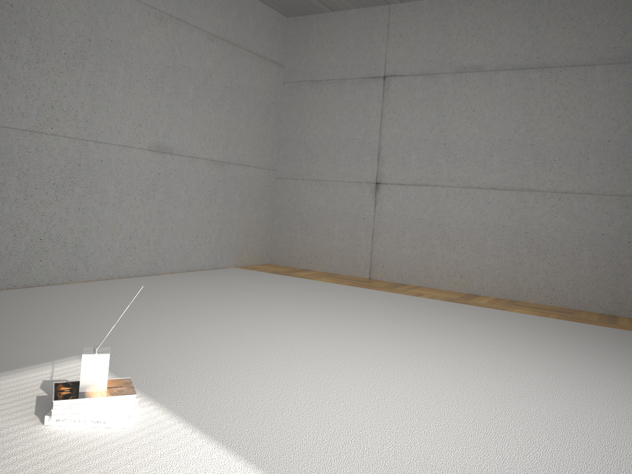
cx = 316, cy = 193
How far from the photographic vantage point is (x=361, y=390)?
2402 millimetres

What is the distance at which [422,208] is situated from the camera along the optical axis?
5.92 meters

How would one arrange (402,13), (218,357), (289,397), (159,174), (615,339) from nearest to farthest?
(289,397) < (218,357) < (615,339) < (159,174) < (402,13)

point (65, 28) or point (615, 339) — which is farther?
point (65, 28)

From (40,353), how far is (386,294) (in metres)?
3.26

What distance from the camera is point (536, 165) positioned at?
17.6 feet

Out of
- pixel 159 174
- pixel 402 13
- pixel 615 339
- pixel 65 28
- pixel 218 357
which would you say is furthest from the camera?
pixel 402 13

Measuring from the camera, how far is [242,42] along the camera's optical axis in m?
6.21

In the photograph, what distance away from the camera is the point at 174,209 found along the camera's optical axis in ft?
17.9

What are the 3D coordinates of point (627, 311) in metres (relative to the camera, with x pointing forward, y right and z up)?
(4.90, 2.80, -1.06)

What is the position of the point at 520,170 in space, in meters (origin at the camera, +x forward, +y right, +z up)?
(5.43, 2.04, 0.23)

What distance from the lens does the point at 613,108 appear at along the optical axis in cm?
504

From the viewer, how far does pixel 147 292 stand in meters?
4.34

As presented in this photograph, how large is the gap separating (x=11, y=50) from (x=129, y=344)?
2469 millimetres

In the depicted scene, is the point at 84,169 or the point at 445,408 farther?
the point at 84,169

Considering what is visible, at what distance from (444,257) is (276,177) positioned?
236cm

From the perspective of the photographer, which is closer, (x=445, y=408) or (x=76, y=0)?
(x=445, y=408)

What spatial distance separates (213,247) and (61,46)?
258 centimetres

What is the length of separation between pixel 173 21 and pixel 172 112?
87 centimetres

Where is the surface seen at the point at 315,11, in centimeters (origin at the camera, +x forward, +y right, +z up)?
(666, 0, 222)

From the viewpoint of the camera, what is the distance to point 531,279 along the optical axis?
532 centimetres

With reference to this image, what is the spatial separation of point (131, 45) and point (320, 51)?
252cm

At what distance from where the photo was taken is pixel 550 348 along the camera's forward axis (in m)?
3.47
